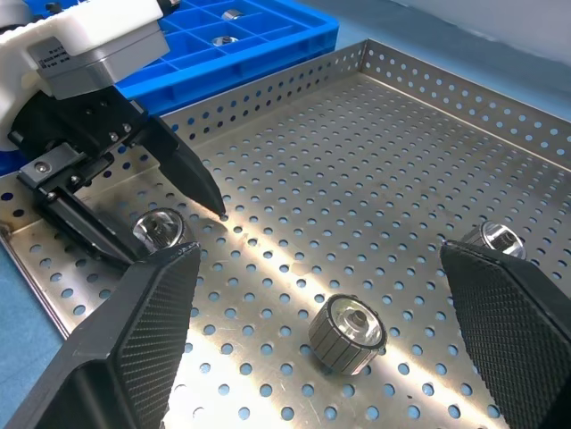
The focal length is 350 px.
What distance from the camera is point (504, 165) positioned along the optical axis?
0.34 meters

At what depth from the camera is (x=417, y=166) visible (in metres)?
0.33

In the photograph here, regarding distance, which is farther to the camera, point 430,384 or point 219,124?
point 219,124

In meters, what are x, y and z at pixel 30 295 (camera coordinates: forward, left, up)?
(0.212, 0.152, -0.049)

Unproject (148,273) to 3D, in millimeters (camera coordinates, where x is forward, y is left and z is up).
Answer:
(72, 27, -12)

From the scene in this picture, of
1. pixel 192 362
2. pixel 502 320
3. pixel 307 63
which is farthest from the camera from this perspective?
pixel 307 63

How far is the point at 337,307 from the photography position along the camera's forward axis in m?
0.19

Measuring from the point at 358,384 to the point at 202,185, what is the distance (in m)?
0.16

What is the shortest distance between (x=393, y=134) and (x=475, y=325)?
0.30 metres

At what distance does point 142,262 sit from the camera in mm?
76

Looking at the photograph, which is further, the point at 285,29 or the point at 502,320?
the point at 285,29

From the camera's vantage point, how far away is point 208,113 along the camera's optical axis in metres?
0.30

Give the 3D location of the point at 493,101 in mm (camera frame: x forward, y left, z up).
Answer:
(361, -219, 117)

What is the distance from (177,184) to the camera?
0.25 metres

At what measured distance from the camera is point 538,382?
63 millimetres

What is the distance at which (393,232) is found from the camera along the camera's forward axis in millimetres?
267

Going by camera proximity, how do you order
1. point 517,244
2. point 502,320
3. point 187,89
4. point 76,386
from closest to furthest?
point 76,386
point 502,320
point 517,244
point 187,89

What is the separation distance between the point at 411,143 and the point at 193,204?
22.3cm

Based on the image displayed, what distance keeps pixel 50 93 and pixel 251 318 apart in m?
0.15

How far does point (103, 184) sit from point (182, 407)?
0.17 m

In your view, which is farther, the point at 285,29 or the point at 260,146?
the point at 285,29

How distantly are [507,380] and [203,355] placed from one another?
0.507 ft

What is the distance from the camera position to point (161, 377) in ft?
0.24
